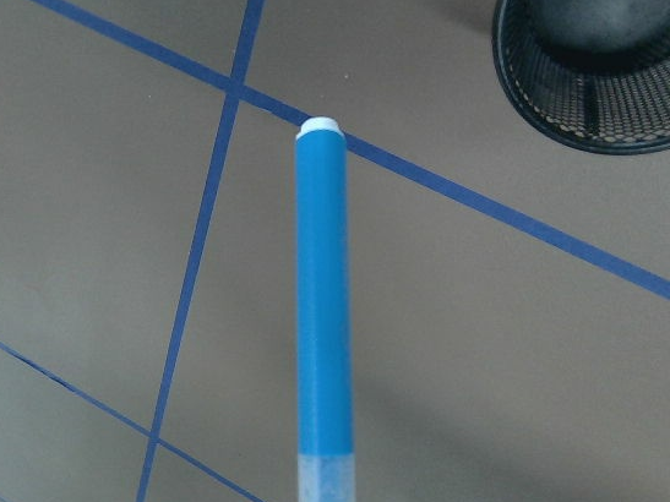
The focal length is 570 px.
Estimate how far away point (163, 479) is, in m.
0.651
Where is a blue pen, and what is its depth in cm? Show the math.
Pixel: (325, 460)
Edge pixels: (297, 337), (348, 336)
Apparent span = sqrt((348 - 297)^2 + (337 - 336)^2) = 51 px
Actual span ≈ 1.4 cm
Distance = focal length * actual span / apparent span = 570 * 1.4 / 51 = 15.6 cm
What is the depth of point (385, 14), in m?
0.309
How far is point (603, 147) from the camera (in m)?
0.212
